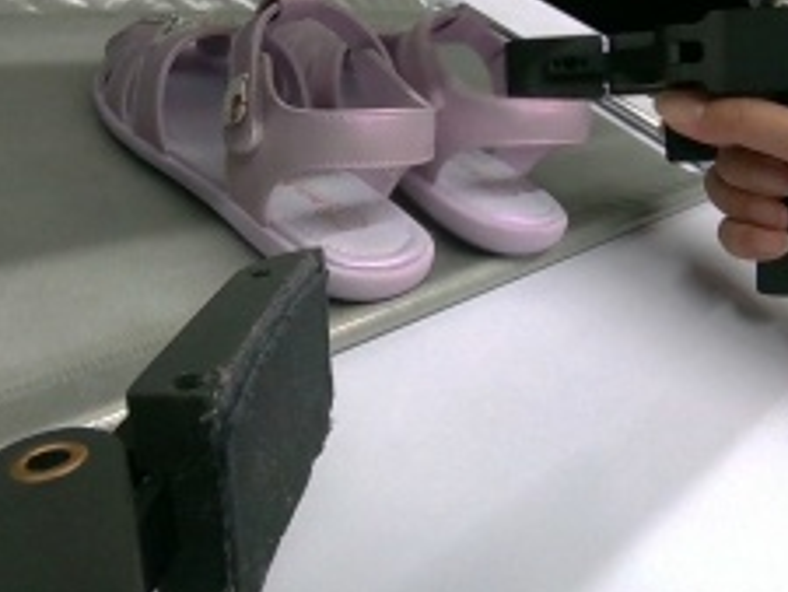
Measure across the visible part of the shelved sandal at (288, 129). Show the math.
Real size: about 8.2 cm
Edges: (221, 216), (366, 31)
Size in pixels = sqrt((366 - 221)^2 + (216 - 31)^2) = 235 px
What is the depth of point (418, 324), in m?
0.260
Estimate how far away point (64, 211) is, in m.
0.246
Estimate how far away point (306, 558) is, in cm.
17.9
